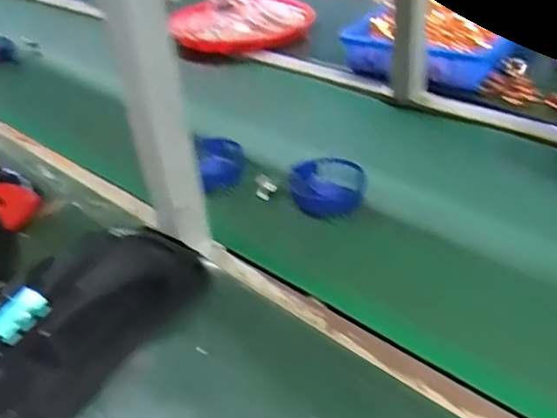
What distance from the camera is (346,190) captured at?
2.130 feet

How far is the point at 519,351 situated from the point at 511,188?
22.8 cm

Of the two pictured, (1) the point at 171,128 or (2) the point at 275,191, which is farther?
(2) the point at 275,191

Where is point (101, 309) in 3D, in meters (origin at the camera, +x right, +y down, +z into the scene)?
(-0.154, 0.087, 0.496)

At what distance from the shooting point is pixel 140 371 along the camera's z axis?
482 mm

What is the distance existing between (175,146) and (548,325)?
0.57 metres

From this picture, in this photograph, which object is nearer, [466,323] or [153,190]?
[153,190]

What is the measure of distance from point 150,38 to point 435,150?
0.45 m

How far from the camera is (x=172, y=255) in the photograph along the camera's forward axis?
54.6 centimetres

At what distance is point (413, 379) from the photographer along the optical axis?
1.479 feet

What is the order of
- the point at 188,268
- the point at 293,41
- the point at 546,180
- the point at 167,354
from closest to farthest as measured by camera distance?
1. the point at 167,354
2. the point at 188,268
3. the point at 546,180
4. the point at 293,41

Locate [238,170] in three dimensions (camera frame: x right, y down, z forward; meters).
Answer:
(-0.050, -0.048, 0.713)

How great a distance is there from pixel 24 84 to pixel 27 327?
3.005 ft

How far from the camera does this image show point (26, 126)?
4.191ft

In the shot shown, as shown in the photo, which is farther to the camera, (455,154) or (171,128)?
(455,154)

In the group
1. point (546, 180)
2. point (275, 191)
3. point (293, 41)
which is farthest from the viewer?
point (293, 41)

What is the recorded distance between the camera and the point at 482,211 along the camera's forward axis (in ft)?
2.62

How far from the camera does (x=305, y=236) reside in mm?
703

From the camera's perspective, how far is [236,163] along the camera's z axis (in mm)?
729

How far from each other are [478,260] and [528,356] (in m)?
0.15

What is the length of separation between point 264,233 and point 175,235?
0.12 metres

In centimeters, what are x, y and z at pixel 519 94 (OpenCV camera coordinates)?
(35.3, -16.7, 82.4)

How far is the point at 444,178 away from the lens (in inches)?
31.18
